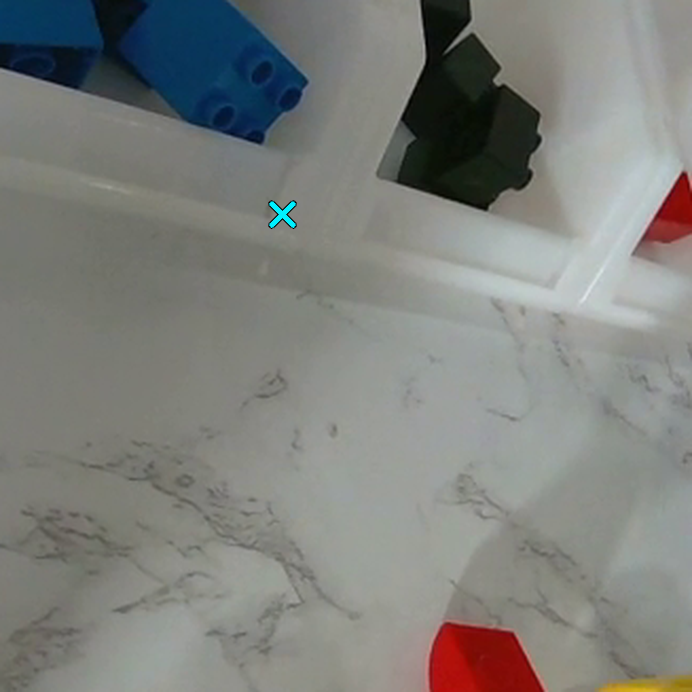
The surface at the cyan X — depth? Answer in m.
The camera depth at the surface at the cyan X is 0.247 m.
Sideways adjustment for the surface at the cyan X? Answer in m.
The lateral offset of the surface at the cyan X from the gripper fingertips is 0.015 m to the left.
